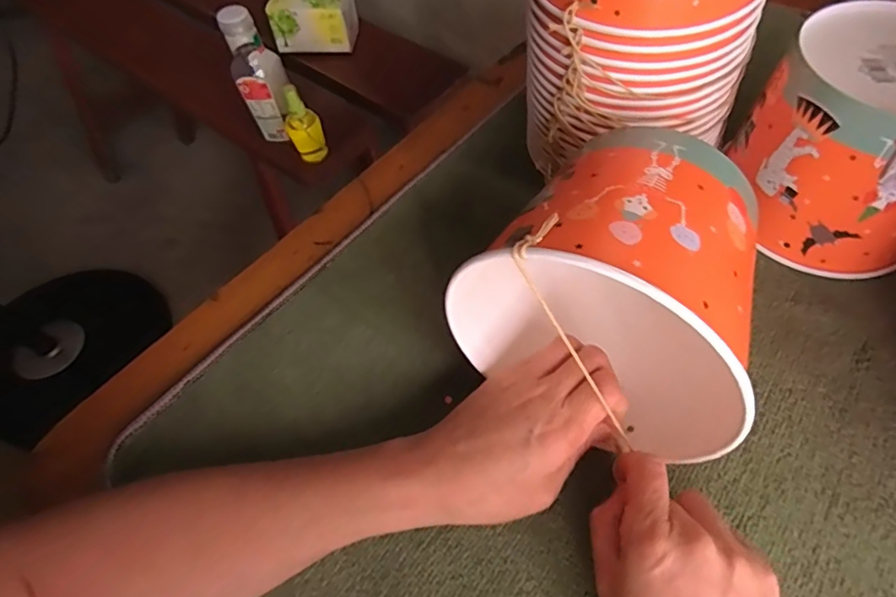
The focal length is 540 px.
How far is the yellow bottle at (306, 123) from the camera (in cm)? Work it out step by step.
Endpoints: (284, 86), (326, 156)
True span: about 11.6 cm
Apparent span = sqrt((326 - 284)^2 + (156 - 86)^2) = 82 px
Depth = focal length * true span / apparent span = 540 * 11.6 / 82 = 76.4 cm
